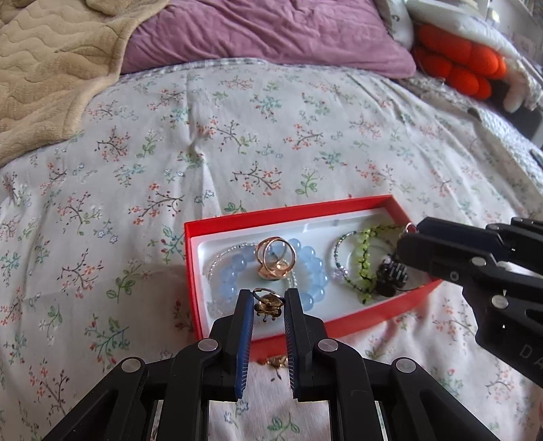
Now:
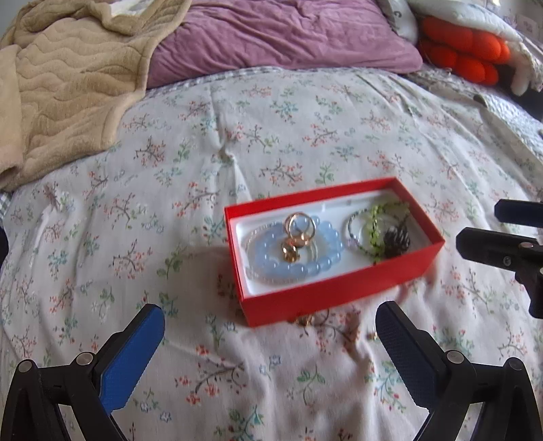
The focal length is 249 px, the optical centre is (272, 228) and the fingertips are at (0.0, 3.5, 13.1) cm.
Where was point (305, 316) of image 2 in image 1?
[278, 357]
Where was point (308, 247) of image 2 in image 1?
[285, 279]
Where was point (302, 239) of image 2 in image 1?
[278, 269]
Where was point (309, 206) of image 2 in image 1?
[288, 225]
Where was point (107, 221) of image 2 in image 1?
[59, 224]
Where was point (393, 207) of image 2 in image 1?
[386, 231]
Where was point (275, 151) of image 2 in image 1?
[251, 152]
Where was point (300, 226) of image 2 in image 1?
[277, 252]
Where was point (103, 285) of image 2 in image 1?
[51, 301]
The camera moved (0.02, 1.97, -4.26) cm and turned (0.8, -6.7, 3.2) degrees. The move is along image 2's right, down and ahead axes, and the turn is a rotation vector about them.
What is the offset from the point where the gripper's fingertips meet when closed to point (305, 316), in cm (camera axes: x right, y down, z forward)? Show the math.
Same point in image 1: (278, 357)
Lens distortion: too large to triangulate
Depth ≈ 20.6 cm
Right of the camera ≈ 2.9 cm
Down from the camera ≈ 7.7 cm
Offset = (right, down, depth) - fingertips = (2.9, 7.7, 20.6) - (0.0, 3.5, 13.1) = (2.9, 4.2, 7.5) cm
Between the fingers? no
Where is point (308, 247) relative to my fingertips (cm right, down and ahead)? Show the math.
Same point in image 1: (285, 279)
Lens distortion: small
Corrected for the turn = (285, 279) rotated by (-0.8, 6.7, -3.2) degrees = (318, 282)
Disparity in y = 282 - 247 = 35 px
Pixels from centre = 282 - 228 = 54 px
Depth = (focal length × move down - pixels from centre × move ahead) / disparity = (249 × 1.97 - 54 × (-4.26)) / 35 = (490.53 - (-230.04)) / 35 = 720.57 / 35 = 20.6 cm
Right of the camera = (x - centre x) × depth / focal length = (308 - 272) × 20.6 / 249 = 3.0 cm
Down from the camera = (y - centre y) × depth / focal length = (247 - 228) × 20.6 / 249 = 1.6 cm
Offset = (right, down, depth) - fingertips = (3.0, 1.6, 20.6) - (0.0, 3.5, 13.1) = (3.0, -1.9, 7.5) cm
Between the fingers? no
